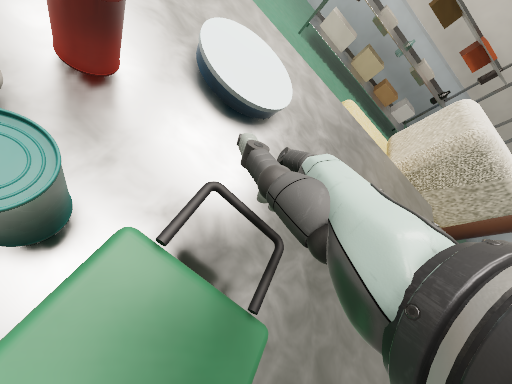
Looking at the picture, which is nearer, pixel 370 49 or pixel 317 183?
pixel 317 183

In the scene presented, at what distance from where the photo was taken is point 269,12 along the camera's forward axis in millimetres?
2577

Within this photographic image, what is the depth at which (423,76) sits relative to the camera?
2801mm

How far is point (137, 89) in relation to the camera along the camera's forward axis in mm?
273

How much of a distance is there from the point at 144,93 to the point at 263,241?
24.8 centimetres

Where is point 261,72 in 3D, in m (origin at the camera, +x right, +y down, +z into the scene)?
(0.010, -0.210, 0.381)

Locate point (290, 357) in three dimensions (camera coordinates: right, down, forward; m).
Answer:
(0.041, 0.199, 0.260)

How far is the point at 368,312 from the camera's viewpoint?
0.067 m

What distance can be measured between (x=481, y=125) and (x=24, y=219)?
1263mm

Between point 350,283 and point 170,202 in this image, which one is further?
point 170,202

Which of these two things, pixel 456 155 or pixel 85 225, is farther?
pixel 456 155

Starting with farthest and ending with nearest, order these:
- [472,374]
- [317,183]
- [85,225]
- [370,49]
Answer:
[370,49] > [85,225] > [317,183] > [472,374]

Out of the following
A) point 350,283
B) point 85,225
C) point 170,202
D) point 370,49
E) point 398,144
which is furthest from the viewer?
point 370,49

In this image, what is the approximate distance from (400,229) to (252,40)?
0.446 m

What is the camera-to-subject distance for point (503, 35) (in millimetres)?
3003

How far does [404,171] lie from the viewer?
1.016m

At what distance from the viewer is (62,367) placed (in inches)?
4.68

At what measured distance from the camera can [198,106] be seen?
0.319 m

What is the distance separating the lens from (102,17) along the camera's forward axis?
19.8 cm

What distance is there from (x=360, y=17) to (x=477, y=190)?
379.0 centimetres

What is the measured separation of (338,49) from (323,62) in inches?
10.60

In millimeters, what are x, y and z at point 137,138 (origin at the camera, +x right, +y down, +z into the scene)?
(-137, -62, 250)

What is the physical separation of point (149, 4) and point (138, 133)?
240 millimetres
